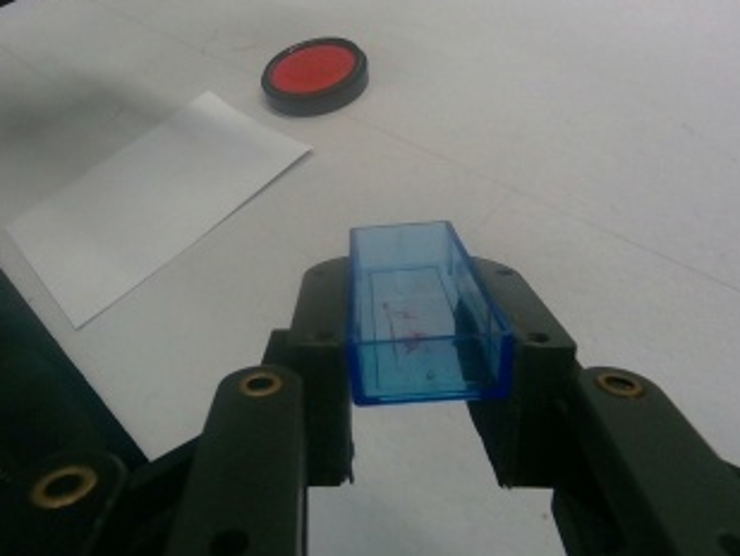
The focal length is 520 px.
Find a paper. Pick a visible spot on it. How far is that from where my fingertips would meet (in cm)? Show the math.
Where the fingertips would meet: at (402, 302), depth ~ 11.2 cm
Paper: at (120, 221), depth ~ 28.7 cm
Forward = object depth - fingertip depth = 28.7 - 11.2 = 17.5 cm
Right of the fingertips ~ -14.1 cm
Down from the fingertips ~ -3.5 cm
Straight-line distance = sqrt(forward**2 + right**2 + down**2) = sqrt(17.5**2 + (-14.1)**2 + (-3.5)**2) = 22.7 cm
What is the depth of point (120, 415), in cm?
21.3
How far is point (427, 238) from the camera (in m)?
0.126
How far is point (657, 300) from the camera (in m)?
0.207
